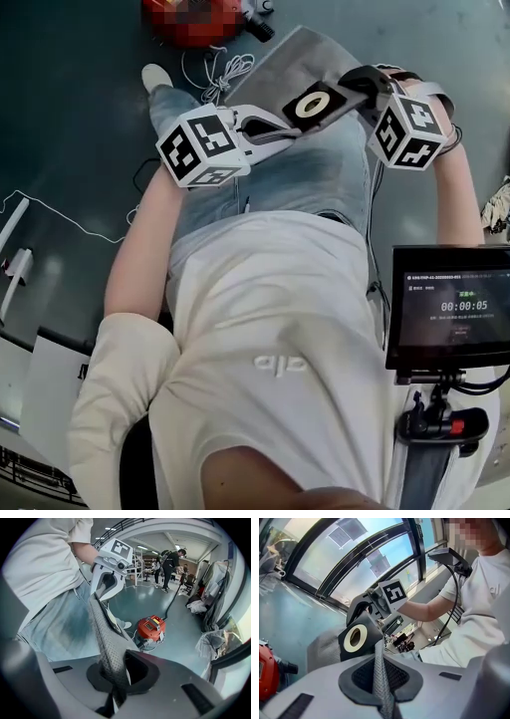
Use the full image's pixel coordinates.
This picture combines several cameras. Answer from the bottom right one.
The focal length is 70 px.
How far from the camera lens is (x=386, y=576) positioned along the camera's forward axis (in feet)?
4.111

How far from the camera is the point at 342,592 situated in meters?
1.048

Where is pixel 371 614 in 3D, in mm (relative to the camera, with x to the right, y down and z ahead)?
(-38, -11, 194)

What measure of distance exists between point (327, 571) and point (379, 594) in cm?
112.0

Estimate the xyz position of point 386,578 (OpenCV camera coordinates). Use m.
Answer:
(0.046, -0.801, 1.286)

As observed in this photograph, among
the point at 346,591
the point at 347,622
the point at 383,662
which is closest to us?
the point at 383,662

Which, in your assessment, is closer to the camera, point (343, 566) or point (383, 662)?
point (383, 662)

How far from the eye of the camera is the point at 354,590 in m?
1.160

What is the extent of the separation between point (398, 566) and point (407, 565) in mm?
220

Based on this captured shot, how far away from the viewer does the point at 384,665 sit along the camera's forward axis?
3.31 inches

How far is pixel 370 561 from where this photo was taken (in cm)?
90.0

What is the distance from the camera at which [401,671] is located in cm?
5.9

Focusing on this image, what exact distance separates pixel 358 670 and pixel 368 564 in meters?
1.281

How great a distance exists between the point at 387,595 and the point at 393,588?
0.026m

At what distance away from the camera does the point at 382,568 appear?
1077 mm

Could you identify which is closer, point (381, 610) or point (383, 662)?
point (383, 662)

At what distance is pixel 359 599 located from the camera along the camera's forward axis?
181mm
